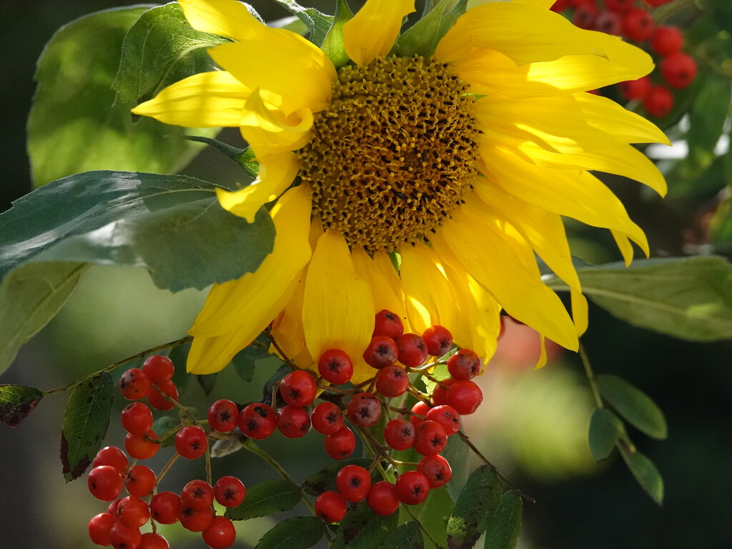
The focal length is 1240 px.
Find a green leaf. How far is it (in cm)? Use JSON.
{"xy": [92, 108], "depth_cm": 41.6}
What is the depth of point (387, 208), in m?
0.354
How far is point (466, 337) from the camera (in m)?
0.353
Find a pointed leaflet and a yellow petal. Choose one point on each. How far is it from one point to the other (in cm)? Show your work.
Pointed leaflet: at (86, 423), depth ≈ 32.2 cm
Yellow petal: at (336, 301), depth ≈ 33.1 cm
Difference across the image ≈ 7.2 cm
Depth difference = 33.1 - 32.2 = 0.9 cm
Total distance = √(difference across the image² + depth difference²) = √(7.2² + 0.9²) = 7.3 cm
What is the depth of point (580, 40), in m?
0.318
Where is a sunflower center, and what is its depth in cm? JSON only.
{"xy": [392, 151], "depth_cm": 34.7}
